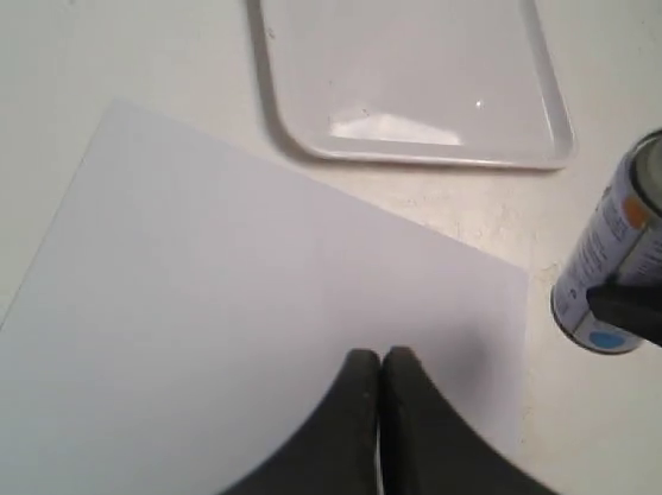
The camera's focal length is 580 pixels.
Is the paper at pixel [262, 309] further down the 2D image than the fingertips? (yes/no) No.
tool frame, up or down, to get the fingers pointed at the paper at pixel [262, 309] Go down.
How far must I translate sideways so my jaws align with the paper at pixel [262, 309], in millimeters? Approximately 68 millimeters to the left.
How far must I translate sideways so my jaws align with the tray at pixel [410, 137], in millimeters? Approximately 22 millimeters to the right.
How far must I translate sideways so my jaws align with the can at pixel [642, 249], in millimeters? Approximately 109 millimeters to the right.
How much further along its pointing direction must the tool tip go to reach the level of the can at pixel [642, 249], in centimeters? Roughly 13.2 centimeters ahead of the tips.
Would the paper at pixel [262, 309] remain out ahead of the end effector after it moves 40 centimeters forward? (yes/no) no
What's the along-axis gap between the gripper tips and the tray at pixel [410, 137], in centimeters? Roughly 33.1 centimeters.
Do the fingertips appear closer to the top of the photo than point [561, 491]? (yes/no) Yes.
